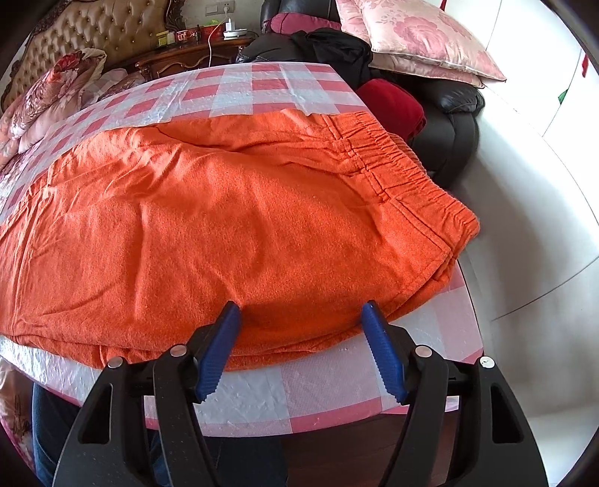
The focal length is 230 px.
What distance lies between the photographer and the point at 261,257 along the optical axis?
0.431ft

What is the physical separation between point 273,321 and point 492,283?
0.912 metres

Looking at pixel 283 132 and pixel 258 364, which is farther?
pixel 283 132

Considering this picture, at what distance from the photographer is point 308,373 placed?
0.120 meters

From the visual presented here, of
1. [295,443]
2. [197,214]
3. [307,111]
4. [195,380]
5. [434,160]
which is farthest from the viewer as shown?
[434,160]

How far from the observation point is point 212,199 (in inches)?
5.78

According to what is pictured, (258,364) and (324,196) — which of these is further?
(324,196)

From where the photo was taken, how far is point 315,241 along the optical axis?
0.138 meters

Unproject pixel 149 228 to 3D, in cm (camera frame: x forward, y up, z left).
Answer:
(14.3, 1.5, 11.1)

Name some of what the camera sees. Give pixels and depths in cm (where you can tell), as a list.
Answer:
- tufted headboard [93, 29]
- orange pants [224, 224]: 13.8 cm
- black sofa [449, 124]: 58.0 cm
- red-and-white checked tablecloth [261, 86]: 29.1 cm

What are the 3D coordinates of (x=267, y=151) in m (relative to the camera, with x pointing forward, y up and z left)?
(0.182, 0.083, 0.028)

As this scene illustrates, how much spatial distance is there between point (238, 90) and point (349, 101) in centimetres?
16.8

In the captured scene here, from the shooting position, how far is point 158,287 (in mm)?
124

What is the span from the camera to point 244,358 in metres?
0.117

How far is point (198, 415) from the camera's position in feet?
0.327

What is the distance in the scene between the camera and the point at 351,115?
7.17 inches

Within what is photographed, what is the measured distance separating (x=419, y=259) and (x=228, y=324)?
0.121 metres

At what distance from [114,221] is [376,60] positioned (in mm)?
761
